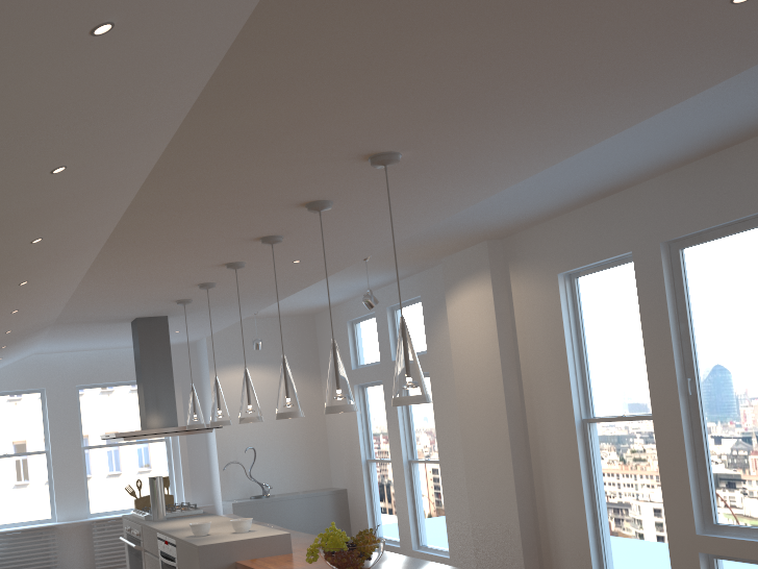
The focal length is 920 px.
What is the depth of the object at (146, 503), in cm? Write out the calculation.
Edge pixels: (134, 504), (175, 503)
Real size ≈ 37.3 cm
Apparent size = √((175 - 134)² + (504 - 503)²) = 41 px
Depth = focal length × real size / apparent size = 920 × 37.3 / 41 = 837.0 cm
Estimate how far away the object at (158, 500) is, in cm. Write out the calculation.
Edge pixels: (156, 476), (159, 520)
Real size ≈ 36.0 cm
Apparent size = √((159 - 156)² + (520 - 476)²) = 44 px
Depth = focal length × real size / apparent size = 920 × 36.0 / 44 = 752.7 cm
